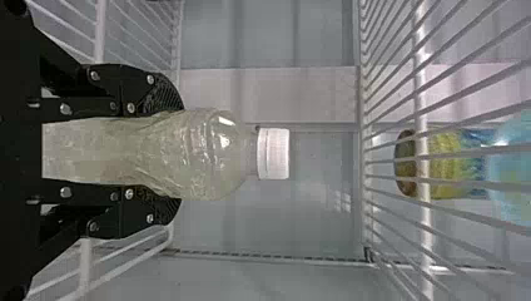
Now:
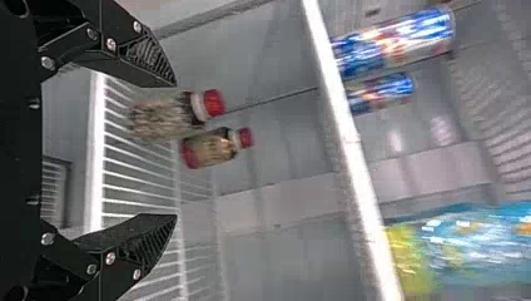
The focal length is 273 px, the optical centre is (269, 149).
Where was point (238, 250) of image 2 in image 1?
hidden
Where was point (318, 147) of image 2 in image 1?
[340, 30]
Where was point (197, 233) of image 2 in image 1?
hidden
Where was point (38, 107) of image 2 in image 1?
on the gripper
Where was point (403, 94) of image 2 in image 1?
out of view
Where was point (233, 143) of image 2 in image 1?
out of view
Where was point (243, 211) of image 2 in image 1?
[214, 97]
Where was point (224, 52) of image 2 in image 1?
out of view
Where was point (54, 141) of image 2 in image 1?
out of view
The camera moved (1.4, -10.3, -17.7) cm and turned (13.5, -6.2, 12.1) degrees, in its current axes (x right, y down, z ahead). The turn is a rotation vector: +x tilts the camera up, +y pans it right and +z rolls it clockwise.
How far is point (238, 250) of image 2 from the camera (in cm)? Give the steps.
In image 1: hidden, so can't triangulate
Depth by eye ≈ 59.5 cm
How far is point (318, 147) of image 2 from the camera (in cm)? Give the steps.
In image 1: (340, 30)
Lens distortion: small
Without the rotation = (340, 30) rotated by (-13.5, 6.2, -12.1) degrees = (347, 84)
Disparity in y = 84 − 147 = -63 px
Pixels from centre = 84 − 149 = -65 px
Depth = (focal length × move down − pixels from centre × move ahead) / disparity = (273 × (-10.3) − (-65) × (-17.7)) / (-63) = (-2811.9 − 1150.5) / (-63) = -3962.4 / (-63) = 62.9 cm
